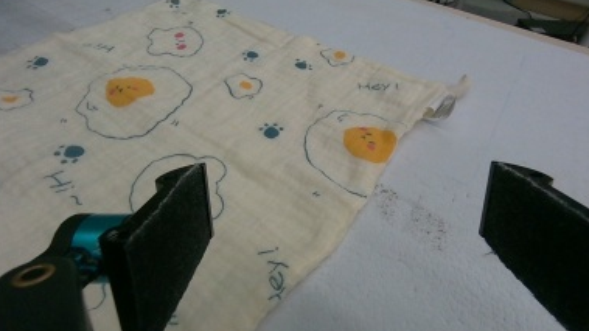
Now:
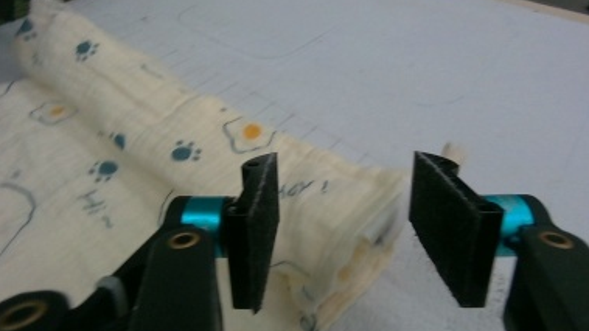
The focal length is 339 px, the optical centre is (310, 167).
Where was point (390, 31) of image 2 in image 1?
[344, 31]
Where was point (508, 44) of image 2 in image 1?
[446, 45]
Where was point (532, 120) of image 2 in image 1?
[465, 107]
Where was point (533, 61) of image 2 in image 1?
[466, 59]
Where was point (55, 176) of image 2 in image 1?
[15, 158]
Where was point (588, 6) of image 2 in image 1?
[515, 23]
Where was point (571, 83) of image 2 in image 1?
[496, 78]
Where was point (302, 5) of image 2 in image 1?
[261, 4]
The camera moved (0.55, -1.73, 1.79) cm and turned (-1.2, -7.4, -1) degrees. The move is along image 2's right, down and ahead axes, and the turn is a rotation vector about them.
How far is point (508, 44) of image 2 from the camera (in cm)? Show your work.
Same point in image 1: (446, 45)
Lens distortion: small
Corrected for the turn = (446, 45) rotated by (1.2, 7.4, 1) degrees = (504, 32)
Disparity in y = 32 - 44 = -12 px
Pixels from centre = 32 - 167 = -135 px
Depth = (focal length × move down - pixels from centre × move ahead) / disparity = (339 × (-1.73) - (-135) × 1.79) / (-12) = (-586.47 - (-241.65)) / (-12) = -344.82 / (-12) = 28.7 cm
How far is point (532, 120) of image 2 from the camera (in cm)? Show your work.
Same point in image 1: (465, 107)
Lens distortion: small
Corrected for the turn = (465, 107) rotated by (1.2, 7.4, 1) degrees = (524, 98)
Disparity in y = 98 - 120 = -22 px
Pixels from centre = 98 - 167 = -69 px
Depth = (focal length × move down - pixels from centre × move ahead) / disparity = (339 × (-1.73) - (-69) × 1.79) / (-22) = (-586.47 - (-123.51)) / (-22) = -462.96 / (-22) = 21.0 cm
